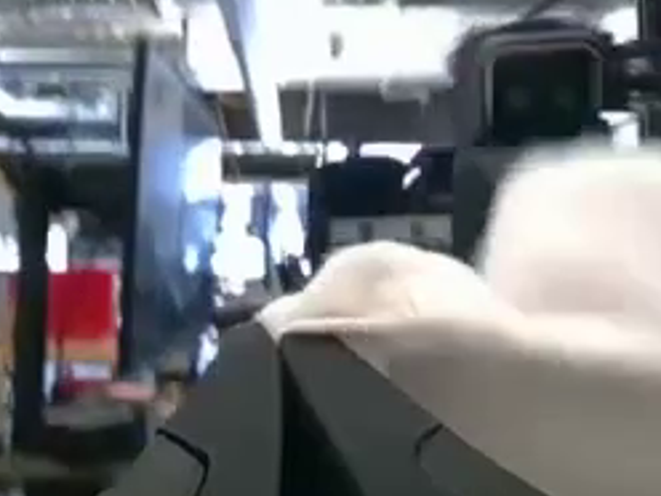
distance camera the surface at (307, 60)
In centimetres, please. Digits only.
483.9
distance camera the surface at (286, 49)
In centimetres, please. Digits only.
479.8
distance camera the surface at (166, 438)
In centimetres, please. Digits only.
7.0
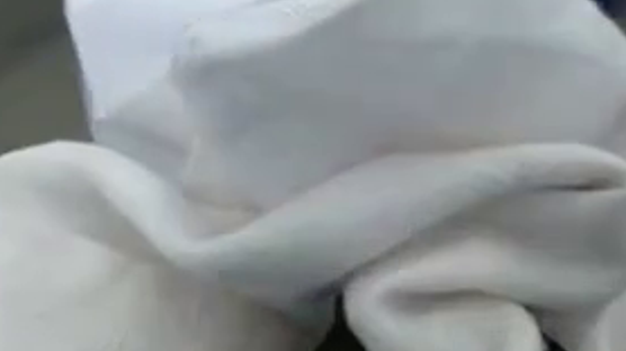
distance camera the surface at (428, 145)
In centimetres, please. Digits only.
9.0
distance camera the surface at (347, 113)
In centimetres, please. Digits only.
9.1
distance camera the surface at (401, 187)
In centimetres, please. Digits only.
8.6
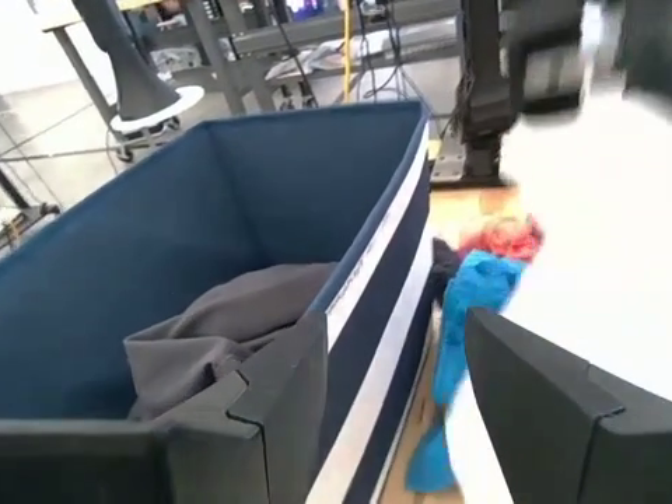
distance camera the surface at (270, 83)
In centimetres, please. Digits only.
269.4
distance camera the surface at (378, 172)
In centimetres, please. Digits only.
43.4
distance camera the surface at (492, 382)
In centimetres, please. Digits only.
8.8
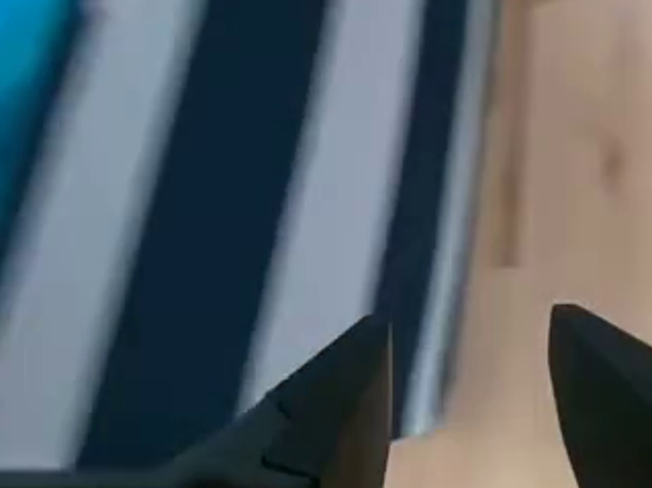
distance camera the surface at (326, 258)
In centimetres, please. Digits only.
26.6
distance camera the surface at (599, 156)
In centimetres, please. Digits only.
33.8
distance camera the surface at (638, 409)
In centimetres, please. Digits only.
7.0
